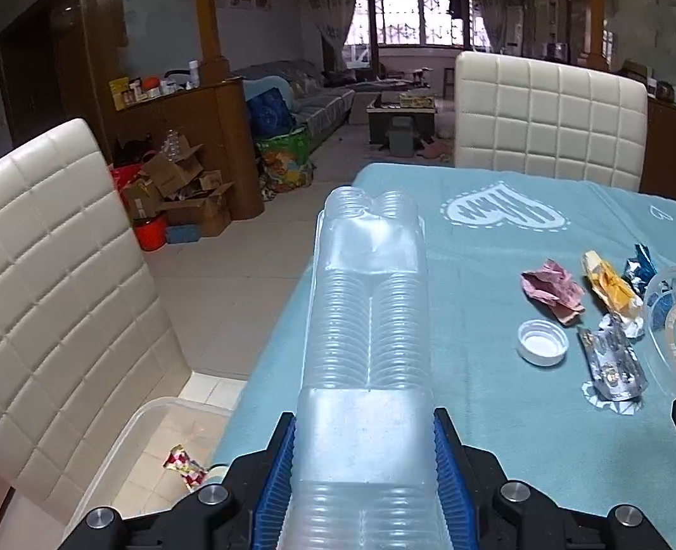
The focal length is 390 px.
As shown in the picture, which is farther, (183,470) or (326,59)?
(326,59)

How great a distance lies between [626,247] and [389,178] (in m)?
0.347

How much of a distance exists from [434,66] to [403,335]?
19.691 feet

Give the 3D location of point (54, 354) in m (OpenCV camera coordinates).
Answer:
(-0.371, 0.088, 0.399)

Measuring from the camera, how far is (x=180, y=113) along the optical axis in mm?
2009

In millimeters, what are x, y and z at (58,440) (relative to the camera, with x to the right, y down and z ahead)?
(-378, 202, 384)

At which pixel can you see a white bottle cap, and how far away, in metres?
(542, 342), 0.256 metres

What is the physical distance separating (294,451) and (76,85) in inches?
109.16

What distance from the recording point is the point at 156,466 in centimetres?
43.3

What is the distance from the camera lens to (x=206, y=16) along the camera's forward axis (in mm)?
1728

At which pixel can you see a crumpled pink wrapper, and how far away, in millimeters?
(551, 294), 280 millimeters

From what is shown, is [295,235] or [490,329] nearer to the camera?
[490,329]

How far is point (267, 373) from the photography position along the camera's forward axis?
0.272 meters

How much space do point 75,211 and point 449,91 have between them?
5.836m

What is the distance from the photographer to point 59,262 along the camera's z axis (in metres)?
0.412

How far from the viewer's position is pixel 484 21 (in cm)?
433.1

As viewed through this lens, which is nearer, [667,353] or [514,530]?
[514,530]

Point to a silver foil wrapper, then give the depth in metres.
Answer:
(614,373), 0.215 metres

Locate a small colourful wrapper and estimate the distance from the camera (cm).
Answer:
[185, 465], 44.9 cm

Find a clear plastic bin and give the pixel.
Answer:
(142, 449)

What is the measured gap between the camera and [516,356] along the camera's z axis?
0.256 m

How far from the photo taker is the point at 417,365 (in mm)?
123

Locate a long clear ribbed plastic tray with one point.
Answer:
(367, 335)
